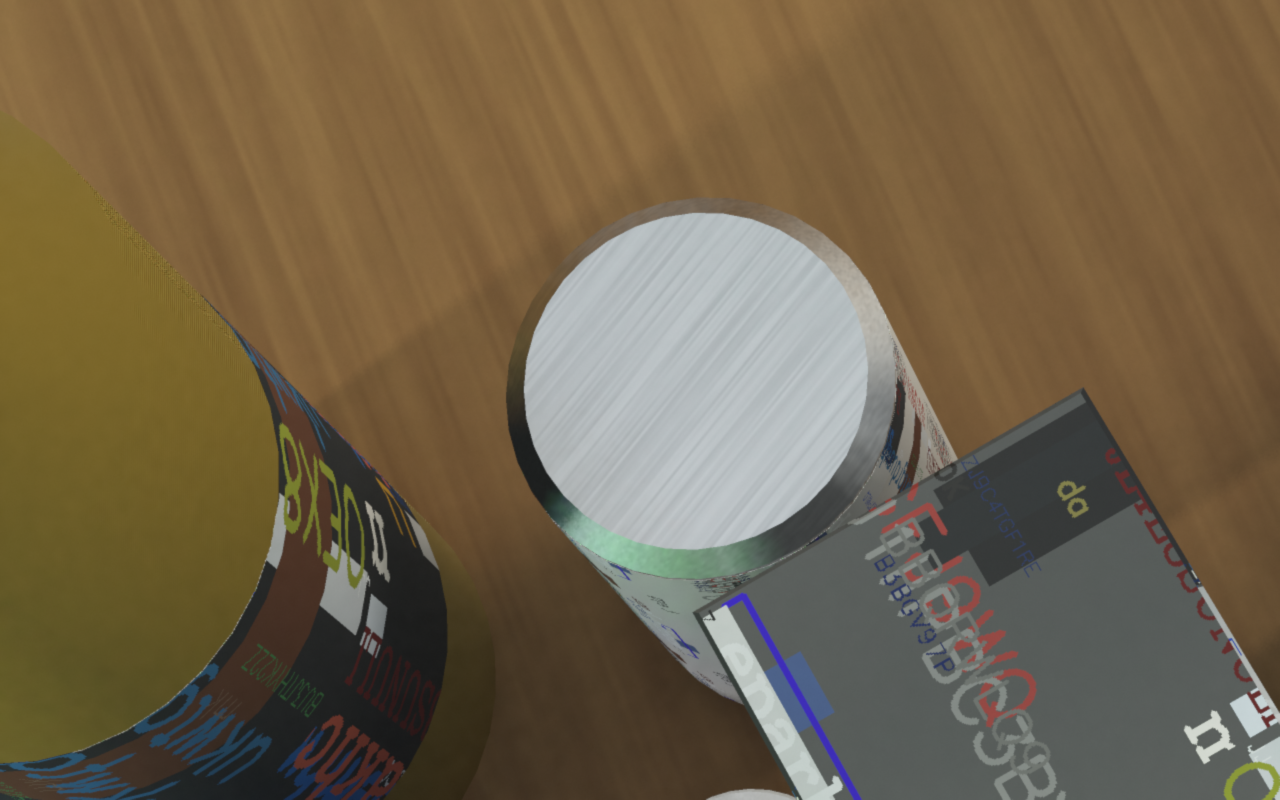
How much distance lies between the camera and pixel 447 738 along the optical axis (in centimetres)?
83.2

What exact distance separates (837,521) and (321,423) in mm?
95

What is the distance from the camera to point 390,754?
2.642 ft

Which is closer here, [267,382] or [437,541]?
[267,382]

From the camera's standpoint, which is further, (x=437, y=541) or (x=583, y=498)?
(x=437, y=541)

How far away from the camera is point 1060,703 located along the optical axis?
0.617 metres

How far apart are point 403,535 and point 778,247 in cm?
10.0

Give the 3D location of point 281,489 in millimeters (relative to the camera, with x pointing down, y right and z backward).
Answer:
(14, -57, -715)

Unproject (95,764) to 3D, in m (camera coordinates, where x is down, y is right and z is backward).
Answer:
(0.059, -0.088, -0.719)

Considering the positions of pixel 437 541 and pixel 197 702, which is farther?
pixel 437 541

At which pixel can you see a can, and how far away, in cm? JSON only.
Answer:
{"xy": [710, 405], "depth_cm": 73.8}

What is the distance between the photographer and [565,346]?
0.746 m

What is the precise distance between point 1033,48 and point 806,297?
0.151m

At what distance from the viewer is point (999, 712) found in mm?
618

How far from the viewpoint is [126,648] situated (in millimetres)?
680

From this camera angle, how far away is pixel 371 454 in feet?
2.880

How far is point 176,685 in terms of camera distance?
0.705m

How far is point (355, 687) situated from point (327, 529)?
0.042 m
